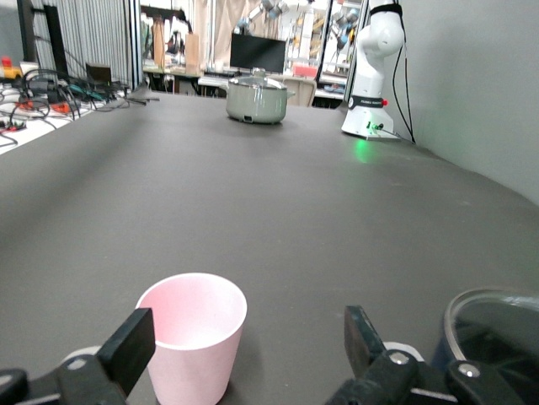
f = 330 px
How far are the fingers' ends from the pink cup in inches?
4.2 in.
